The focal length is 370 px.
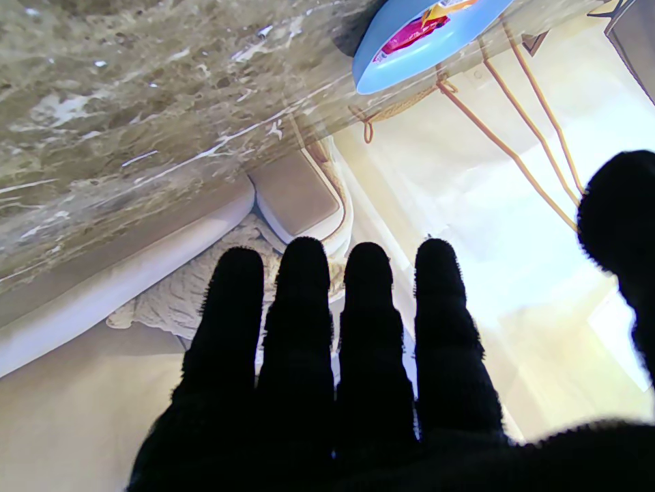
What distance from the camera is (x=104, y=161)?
251 mm

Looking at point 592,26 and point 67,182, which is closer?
point 67,182

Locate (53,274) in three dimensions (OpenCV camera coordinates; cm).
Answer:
(-31.2, 3.2, 44.9)

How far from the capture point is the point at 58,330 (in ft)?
1.570

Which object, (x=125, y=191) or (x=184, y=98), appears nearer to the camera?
(x=184, y=98)

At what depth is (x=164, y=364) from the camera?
0.501 meters

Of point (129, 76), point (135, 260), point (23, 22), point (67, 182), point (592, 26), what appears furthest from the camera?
point (592, 26)

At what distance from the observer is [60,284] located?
0.454m

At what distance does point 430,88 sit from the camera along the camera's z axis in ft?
1.937

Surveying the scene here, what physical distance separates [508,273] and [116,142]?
52.9 centimetres

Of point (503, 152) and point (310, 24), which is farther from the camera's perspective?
point (503, 152)

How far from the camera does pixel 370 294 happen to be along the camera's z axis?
109 mm

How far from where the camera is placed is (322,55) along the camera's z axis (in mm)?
255

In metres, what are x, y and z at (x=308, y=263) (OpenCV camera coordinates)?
(-0.005, 0.005, 0.114)

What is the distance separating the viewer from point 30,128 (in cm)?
17.8

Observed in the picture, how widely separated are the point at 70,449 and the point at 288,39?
0.515 meters

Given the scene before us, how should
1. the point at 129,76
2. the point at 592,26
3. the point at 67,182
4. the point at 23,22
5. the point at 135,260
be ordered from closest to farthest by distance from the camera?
the point at 23,22 → the point at 129,76 → the point at 67,182 → the point at 135,260 → the point at 592,26

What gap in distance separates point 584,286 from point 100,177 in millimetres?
650

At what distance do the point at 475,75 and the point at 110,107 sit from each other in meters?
0.592

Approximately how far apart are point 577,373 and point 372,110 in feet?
1.638

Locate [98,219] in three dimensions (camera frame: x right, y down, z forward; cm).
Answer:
(-21.0, -2.5, 36.0)

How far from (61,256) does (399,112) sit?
0.483m

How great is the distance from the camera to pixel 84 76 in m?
0.162
